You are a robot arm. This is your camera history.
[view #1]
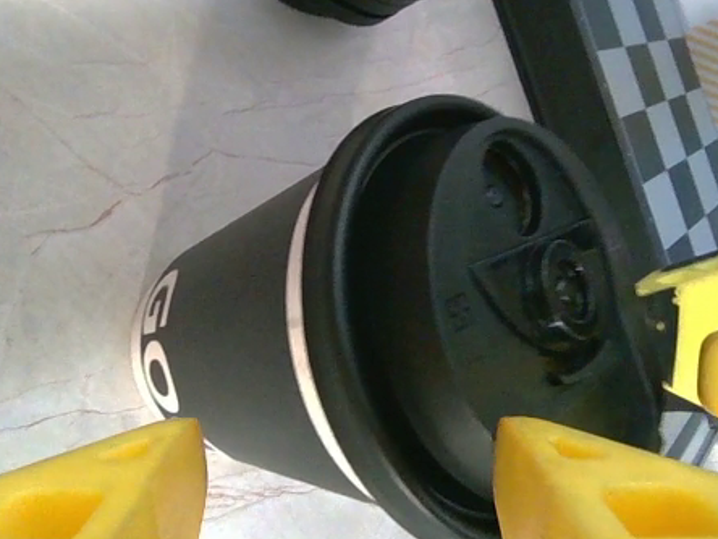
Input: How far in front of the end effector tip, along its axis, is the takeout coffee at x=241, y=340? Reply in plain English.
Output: The takeout coffee at x=241, y=340 is 3.5 cm ahead.
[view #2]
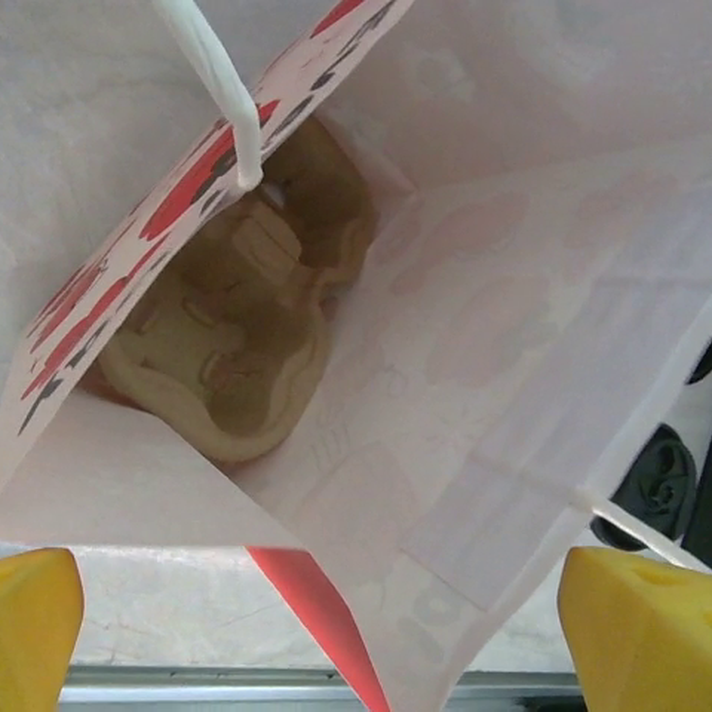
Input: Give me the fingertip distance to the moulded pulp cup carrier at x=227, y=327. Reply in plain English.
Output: Roughly 22.3 cm.
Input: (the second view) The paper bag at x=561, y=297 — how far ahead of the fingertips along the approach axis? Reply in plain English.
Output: 13.6 cm along the approach axis.
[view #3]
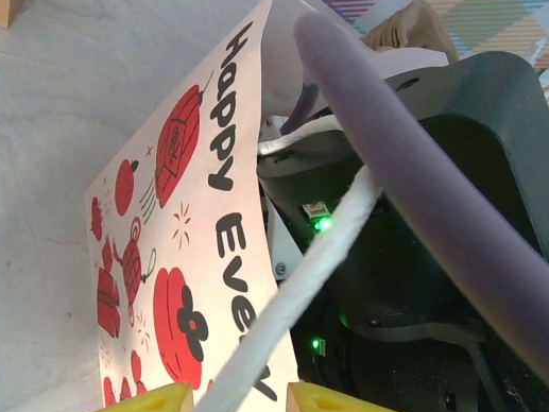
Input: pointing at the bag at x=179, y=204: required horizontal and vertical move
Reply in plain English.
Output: 2.4 cm to the left and 1.2 cm up should do it.
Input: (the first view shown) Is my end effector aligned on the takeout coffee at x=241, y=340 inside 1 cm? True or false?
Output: False.
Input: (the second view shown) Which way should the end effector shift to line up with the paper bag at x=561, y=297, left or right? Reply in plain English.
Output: Looks like right.
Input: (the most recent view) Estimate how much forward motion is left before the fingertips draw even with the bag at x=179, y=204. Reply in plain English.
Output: Estimated 9.6 cm.
